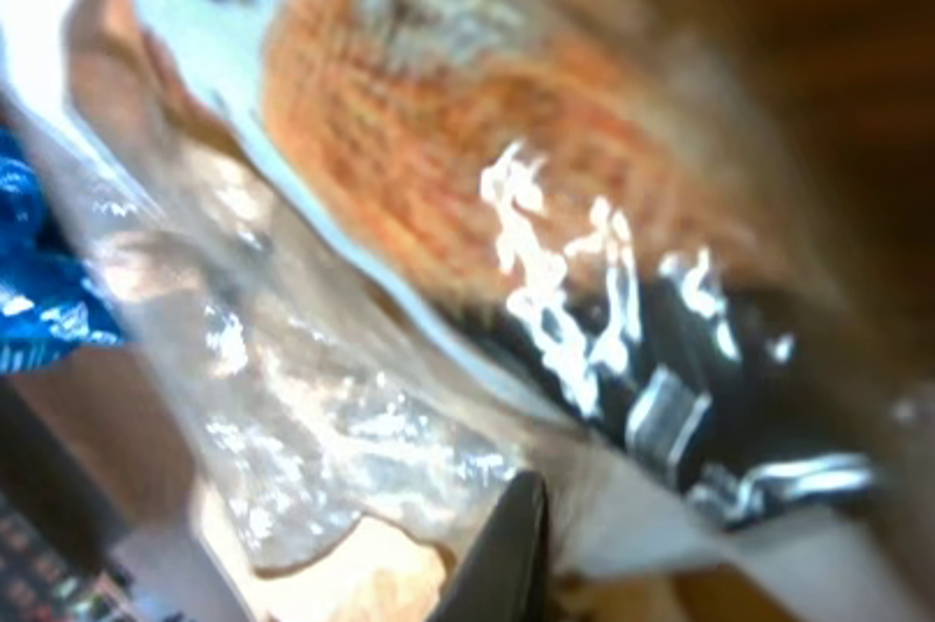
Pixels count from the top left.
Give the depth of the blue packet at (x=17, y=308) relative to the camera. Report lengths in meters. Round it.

0.17

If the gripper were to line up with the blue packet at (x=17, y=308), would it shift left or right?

left

